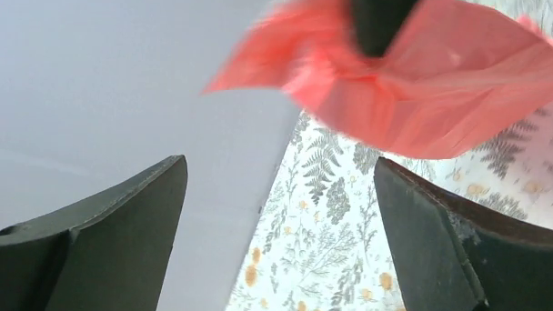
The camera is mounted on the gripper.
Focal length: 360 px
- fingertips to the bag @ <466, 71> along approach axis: 2.5cm
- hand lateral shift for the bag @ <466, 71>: 7.4cm to the right
